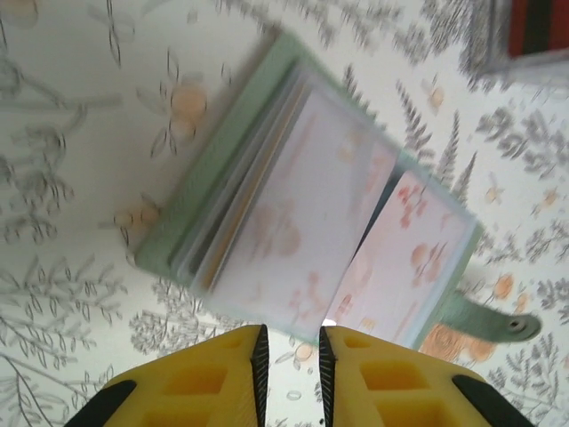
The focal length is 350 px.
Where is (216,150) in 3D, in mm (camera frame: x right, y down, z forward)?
(-27, -24, 133)

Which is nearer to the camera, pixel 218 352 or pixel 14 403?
pixel 218 352

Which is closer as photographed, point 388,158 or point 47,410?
point 47,410

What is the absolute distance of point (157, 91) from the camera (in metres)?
0.12

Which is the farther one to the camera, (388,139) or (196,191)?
(388,139)

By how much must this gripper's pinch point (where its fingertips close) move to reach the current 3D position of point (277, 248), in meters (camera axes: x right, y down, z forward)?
(-0.006, -0.021, 0.041)

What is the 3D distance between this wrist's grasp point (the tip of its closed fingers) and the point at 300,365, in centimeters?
8.2

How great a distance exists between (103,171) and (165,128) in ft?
0.09

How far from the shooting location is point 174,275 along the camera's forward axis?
13.3 centimetres

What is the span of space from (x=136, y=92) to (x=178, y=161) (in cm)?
2.7

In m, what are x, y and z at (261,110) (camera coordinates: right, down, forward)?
(-0.010, -0.041, 0.139)

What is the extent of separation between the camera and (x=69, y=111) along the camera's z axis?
111 mm

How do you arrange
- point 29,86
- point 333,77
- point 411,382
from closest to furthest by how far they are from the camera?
point 411,382 → point 29,86 → point 333,77

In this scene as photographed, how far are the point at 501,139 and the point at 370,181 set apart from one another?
109mm

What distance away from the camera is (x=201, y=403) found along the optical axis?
5.7 cm

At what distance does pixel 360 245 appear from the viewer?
0.16m

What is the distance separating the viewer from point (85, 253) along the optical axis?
0.391 feet

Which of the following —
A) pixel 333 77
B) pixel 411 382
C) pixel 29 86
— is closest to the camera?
pixel 411 382

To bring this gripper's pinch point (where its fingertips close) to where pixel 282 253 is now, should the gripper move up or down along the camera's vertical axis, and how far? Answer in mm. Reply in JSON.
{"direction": "up", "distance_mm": 19}

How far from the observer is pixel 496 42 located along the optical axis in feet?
0.62

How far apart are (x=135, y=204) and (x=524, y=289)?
255 mm

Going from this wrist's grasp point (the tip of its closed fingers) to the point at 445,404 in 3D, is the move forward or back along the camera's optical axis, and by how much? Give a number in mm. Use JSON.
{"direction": "back", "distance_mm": 38}

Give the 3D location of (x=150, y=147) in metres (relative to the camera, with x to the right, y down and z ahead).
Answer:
(-0.049, -0.024, 0.123)

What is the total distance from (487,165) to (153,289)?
0.19 meters

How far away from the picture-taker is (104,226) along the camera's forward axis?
12.0 centimetres

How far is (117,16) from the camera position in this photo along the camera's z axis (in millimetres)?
112

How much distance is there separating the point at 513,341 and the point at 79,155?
0.23 meters
